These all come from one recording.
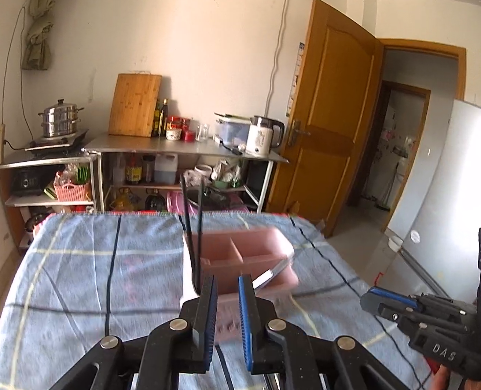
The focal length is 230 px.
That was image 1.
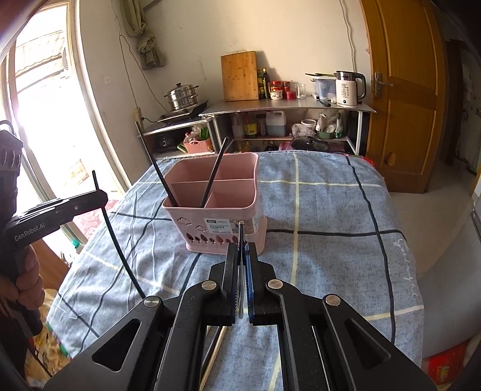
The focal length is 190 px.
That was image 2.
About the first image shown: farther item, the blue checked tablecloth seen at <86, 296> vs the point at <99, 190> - the point at <99, 190>
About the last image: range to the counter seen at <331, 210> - 34 cm
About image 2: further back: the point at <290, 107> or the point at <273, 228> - the point at <290, 107>
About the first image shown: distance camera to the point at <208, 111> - 156 cm
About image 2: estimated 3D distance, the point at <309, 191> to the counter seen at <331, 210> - 8 cm
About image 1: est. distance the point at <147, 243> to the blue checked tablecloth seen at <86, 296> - 19 cm
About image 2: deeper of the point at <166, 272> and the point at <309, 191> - the point at <309, 191>
